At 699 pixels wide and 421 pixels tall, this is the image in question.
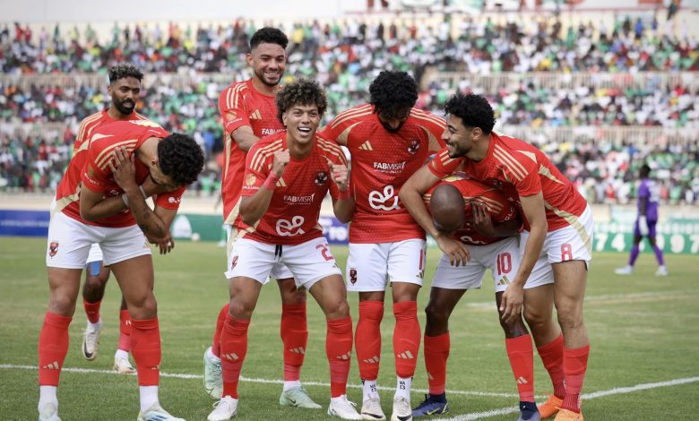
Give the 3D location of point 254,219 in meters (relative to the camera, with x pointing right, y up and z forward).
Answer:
(-0.70, -0.06, 14.70)

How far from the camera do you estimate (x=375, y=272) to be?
15477 mm

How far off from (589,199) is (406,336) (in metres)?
54.3

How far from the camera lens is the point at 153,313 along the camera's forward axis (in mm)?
14461

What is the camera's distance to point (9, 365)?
62.5 feet

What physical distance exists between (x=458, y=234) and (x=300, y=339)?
184cm

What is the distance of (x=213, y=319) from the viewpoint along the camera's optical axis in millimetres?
28266

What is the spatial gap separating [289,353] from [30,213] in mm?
50250

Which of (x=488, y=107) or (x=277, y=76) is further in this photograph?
(x=277, y=76)

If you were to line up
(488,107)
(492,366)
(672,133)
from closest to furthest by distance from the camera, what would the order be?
(488,107) < (492,366) < (672,133)

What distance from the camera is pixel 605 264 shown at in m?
49.4

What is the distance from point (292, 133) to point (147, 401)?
2.28 metres

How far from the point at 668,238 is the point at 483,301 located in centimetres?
2516

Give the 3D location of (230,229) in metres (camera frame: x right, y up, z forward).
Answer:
(-1.01, -0.16, 17.02)

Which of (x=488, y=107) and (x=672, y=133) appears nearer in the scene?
(x=488, y=107)

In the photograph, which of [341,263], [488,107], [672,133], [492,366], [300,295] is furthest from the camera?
[672,133]

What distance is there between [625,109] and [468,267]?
2484 inches

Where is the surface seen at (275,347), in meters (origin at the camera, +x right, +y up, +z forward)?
(-0.85, -1.58, 22.95)

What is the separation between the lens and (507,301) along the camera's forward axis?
1411cm

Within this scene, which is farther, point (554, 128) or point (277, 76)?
point (554, 128)

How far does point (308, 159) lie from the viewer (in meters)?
15.2

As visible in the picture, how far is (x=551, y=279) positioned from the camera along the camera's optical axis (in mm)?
15383

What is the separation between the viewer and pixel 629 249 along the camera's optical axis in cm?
5831
